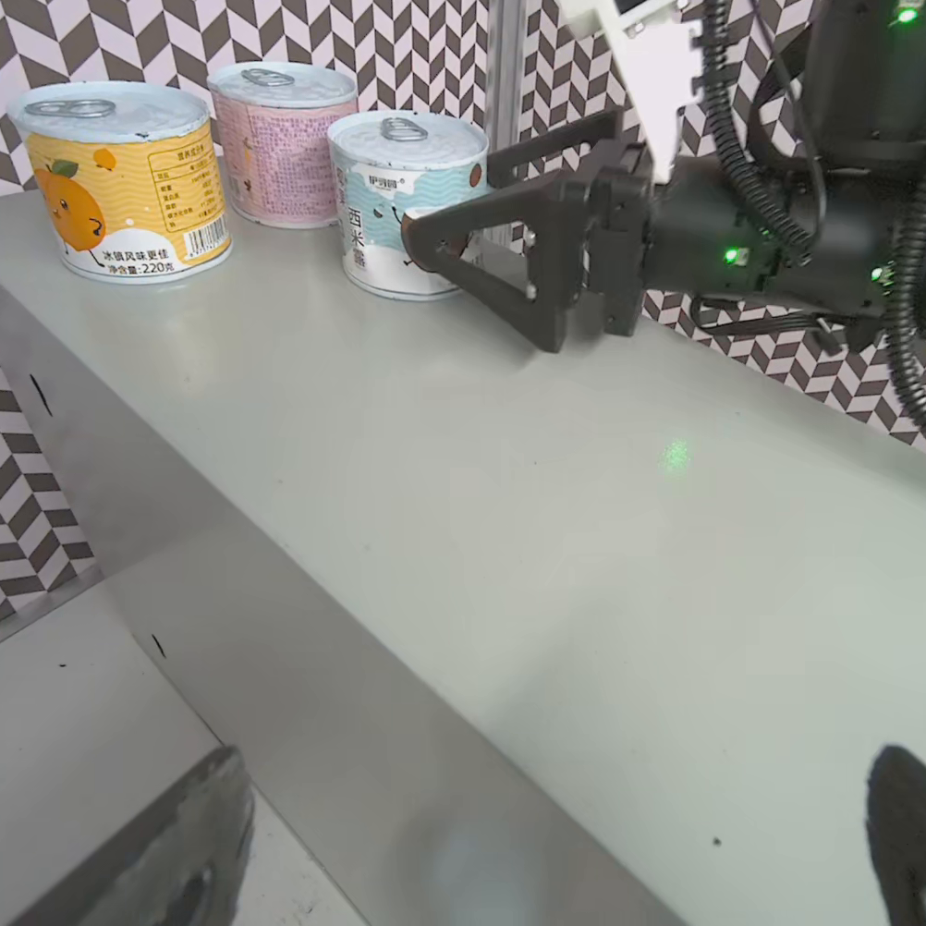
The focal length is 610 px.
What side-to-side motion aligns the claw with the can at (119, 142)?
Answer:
Left by 17.3 centimeters.
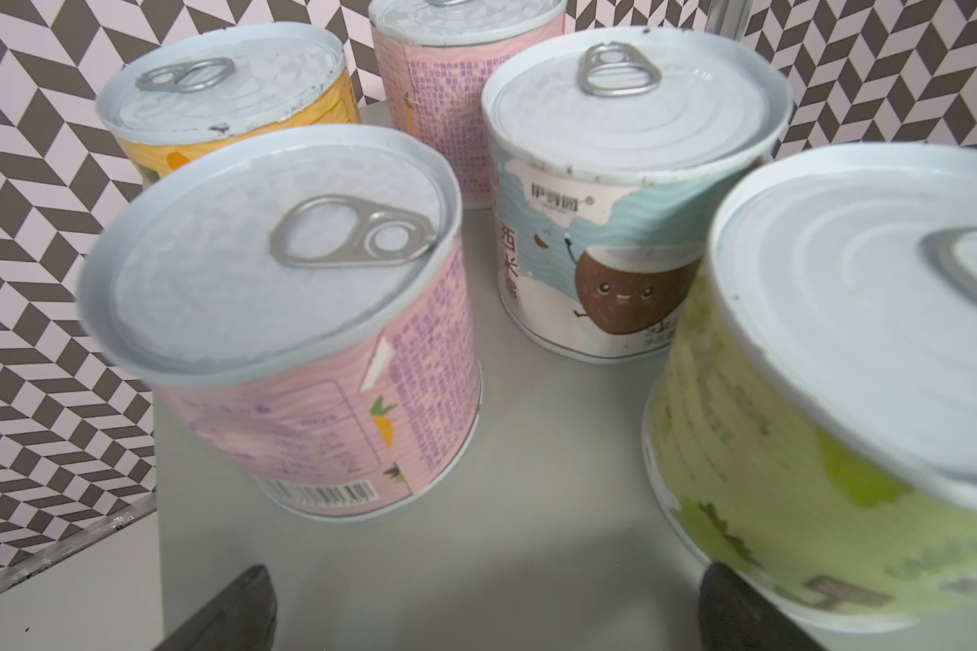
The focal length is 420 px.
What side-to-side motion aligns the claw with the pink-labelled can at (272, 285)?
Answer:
Left by 3.8 centimeters.
